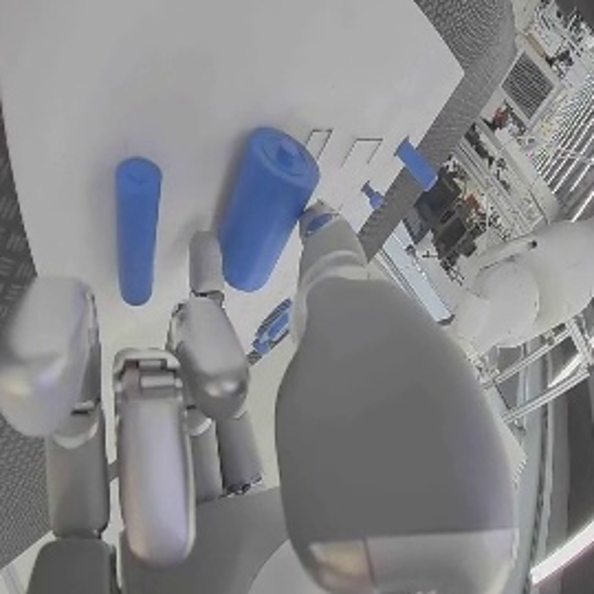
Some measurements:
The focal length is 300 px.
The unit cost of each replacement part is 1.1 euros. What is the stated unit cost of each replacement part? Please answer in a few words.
1.1 euros
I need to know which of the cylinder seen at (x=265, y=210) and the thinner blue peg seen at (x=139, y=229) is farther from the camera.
the cylinder
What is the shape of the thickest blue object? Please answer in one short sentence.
It is cylindrical.
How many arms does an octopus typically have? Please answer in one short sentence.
An octopus typically has eight arms.
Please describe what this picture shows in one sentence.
A grey robotic hand is positioned over a white surface holding several blue objects, with a cluttered workspace visible in the background.
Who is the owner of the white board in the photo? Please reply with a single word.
Unknown
